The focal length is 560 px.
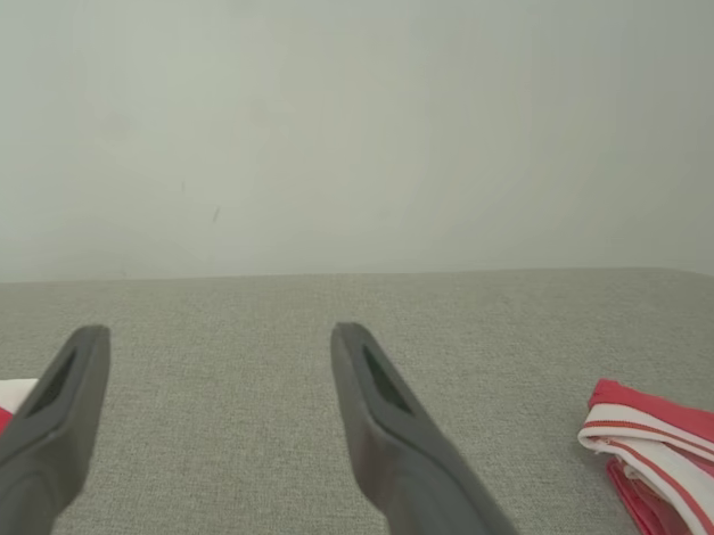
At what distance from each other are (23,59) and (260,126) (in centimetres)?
24.0

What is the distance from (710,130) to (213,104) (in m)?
0.458

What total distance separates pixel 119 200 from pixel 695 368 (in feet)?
1.646

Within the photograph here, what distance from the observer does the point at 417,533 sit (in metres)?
0.070

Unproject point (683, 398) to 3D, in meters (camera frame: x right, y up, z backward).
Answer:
(0.170, -0.070, -0.331)

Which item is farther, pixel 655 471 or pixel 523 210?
pixel 523 210

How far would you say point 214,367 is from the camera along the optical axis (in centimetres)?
32.4

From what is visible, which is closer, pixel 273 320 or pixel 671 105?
pixel 273 320

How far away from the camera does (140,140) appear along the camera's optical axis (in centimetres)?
53.5

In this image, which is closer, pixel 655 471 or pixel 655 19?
pixel 655 471

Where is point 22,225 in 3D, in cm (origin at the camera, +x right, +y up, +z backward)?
(-36.9, 4.8, -56.3)

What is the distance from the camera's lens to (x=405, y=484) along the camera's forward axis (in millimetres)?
75

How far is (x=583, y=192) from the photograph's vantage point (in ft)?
1.954

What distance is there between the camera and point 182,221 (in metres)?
0.577

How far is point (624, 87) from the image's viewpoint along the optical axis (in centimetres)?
55.6

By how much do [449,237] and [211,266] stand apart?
253 millimetres

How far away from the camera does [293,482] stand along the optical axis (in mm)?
252

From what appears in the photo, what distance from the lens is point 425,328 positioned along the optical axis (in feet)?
1.242

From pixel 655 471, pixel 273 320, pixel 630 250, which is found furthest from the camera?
pixel 630 250

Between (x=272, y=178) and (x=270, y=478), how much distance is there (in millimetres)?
366

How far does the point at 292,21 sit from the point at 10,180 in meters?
0.335

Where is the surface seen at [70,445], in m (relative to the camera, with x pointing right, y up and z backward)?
(-0.041, -0.026, -0.074)

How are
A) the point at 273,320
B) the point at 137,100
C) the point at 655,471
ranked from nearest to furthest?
1. the point at 655,471
2. the point at 273,320
3. the point at 137,100
